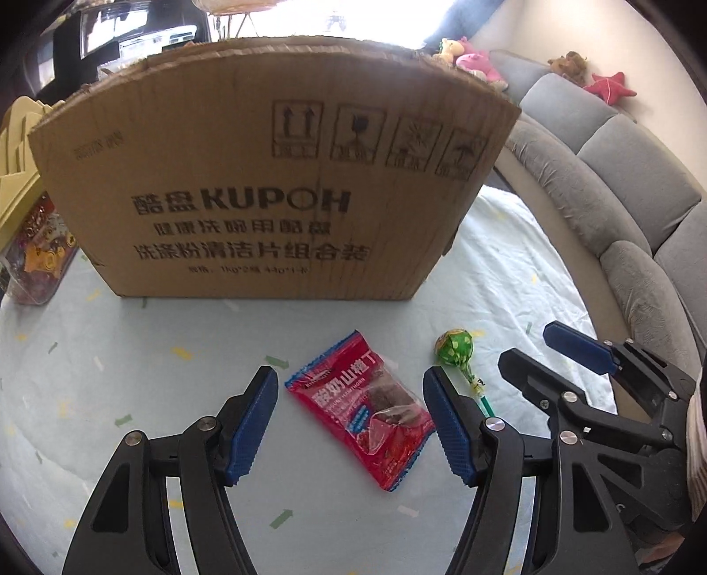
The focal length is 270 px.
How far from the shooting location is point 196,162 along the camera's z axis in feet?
0.27

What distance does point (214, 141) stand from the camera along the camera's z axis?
0.08m

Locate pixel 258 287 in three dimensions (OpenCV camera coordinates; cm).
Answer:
(-5.7, -0.8, 16.1)

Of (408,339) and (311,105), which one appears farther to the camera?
(408,339)

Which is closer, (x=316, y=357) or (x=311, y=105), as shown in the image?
(x=311, y=105)

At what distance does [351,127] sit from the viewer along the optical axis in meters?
0.08

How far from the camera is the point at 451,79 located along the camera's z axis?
2.49 inches

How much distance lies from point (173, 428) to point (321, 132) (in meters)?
0.17

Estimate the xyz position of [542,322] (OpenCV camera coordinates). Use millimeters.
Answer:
(180, 20, 207)

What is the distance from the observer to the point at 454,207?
0.382 feet

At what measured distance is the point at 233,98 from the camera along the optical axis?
0.211ft

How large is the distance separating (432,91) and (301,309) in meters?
0.15

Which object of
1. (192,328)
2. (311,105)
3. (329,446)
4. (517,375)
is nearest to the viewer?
(311,105)

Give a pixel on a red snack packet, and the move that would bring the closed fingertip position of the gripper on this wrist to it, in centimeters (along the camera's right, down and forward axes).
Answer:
(362,408), offset (0.7, 2.2, 0.6)

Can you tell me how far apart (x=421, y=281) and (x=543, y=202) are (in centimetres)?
92.2

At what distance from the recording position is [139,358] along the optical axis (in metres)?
0.14

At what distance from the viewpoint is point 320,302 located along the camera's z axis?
18.4cm

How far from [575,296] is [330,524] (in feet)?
1.08
